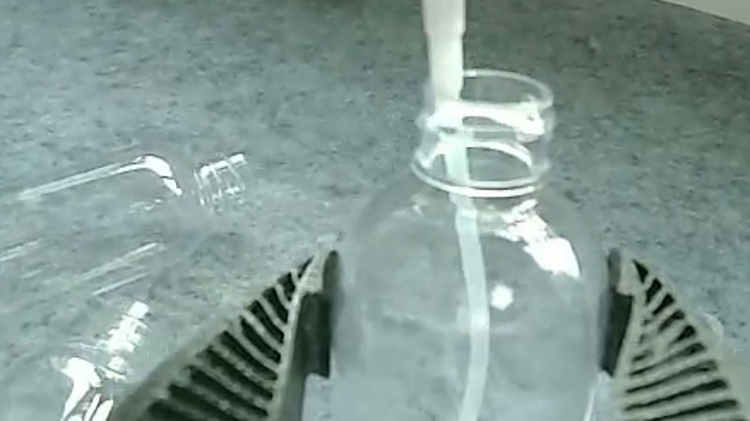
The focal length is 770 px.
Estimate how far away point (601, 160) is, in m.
0.32
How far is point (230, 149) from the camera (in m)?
0.31
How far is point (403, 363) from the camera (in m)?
0.11
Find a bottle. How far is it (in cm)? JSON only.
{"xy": [468, 298], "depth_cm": 10.4}
